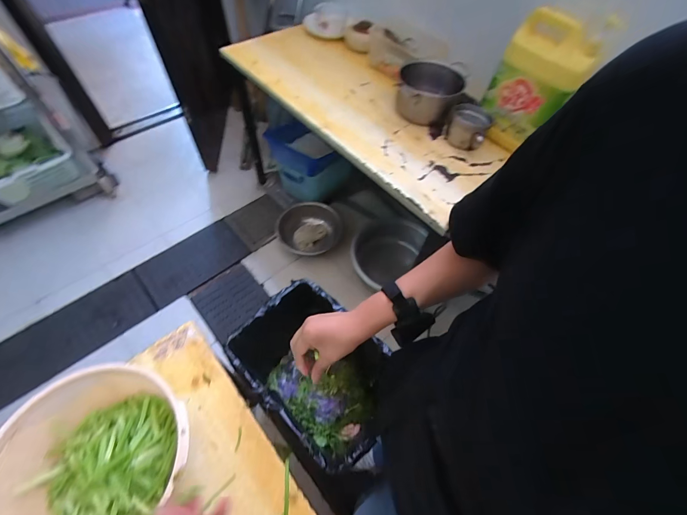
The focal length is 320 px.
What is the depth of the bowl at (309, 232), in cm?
171.4
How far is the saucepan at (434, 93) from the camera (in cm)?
112.0
